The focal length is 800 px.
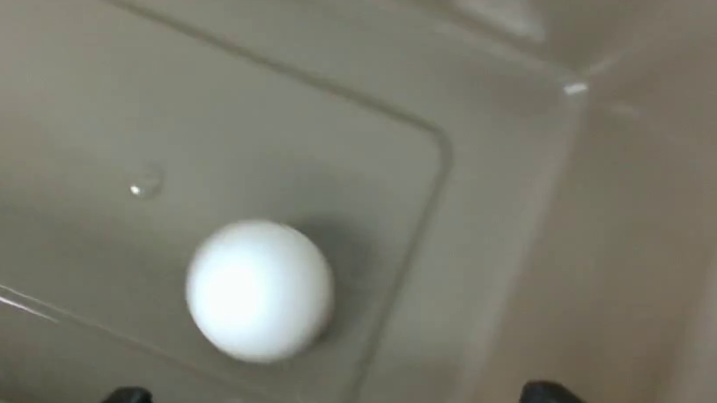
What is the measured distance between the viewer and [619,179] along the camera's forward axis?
22.6 centimetres

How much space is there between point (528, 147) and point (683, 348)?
0.095 meters

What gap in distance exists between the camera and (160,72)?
0.246 meters

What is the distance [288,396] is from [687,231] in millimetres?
117

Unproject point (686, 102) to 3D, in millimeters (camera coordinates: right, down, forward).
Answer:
(83, -25, 211)

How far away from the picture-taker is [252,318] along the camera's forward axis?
205 mm

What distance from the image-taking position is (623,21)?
234 mm

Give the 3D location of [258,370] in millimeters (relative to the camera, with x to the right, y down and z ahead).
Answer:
(-30, 50, 234)

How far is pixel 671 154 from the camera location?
0.680 feet

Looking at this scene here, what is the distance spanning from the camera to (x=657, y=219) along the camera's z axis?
201 mm

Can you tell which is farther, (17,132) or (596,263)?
(17,132)

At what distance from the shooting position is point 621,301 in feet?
0.649

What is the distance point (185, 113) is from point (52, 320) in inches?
2.91

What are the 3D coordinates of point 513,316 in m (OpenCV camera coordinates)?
(0.046, 0.034, 0.239)

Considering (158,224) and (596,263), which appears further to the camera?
(158,224)

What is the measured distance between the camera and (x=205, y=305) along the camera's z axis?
8.18 inches

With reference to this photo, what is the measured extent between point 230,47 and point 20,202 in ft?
0.261

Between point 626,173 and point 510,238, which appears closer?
point 626,173

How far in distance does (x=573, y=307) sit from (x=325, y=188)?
7.9 cm

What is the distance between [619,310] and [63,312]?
155 mm

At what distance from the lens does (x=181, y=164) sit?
0.793ft
